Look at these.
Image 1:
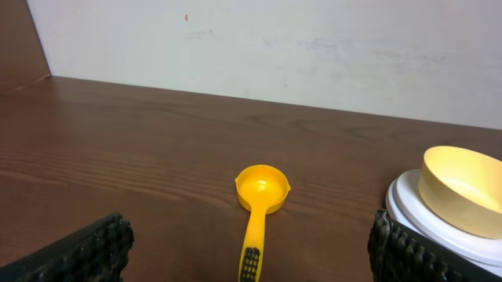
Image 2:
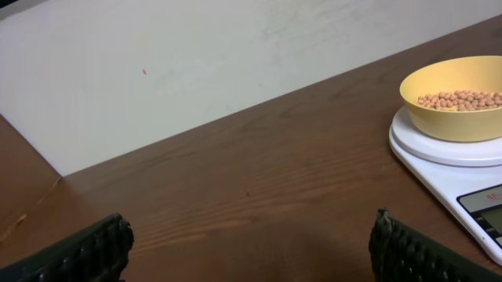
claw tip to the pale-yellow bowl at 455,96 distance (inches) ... 13
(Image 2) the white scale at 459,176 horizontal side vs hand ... right
